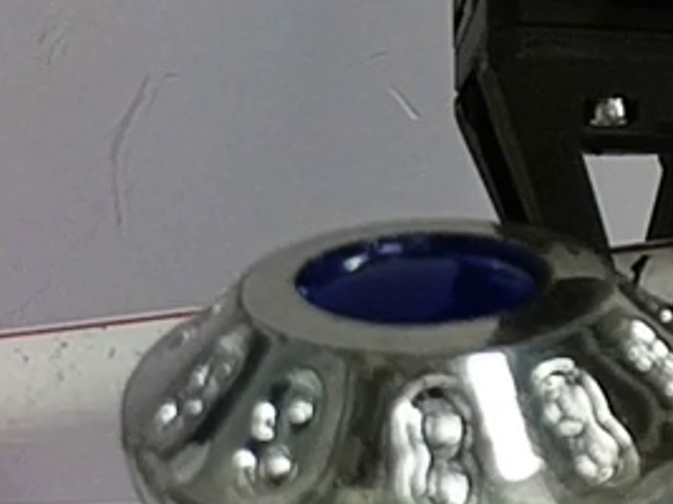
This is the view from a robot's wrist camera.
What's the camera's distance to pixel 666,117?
Around 13.7 centimetres.
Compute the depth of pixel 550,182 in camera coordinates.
Around 14.1 centimetres.
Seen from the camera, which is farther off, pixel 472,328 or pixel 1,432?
Pixel 1,432.
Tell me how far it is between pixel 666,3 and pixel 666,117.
Around 1.9 centimetres.
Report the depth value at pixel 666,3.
Around 13.3 centimetres.
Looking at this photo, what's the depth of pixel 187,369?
Around 6.3 centimetres.
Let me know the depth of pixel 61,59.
Around 50.1 centimetres.
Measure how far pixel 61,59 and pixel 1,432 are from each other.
Around 37.3 centimetres.
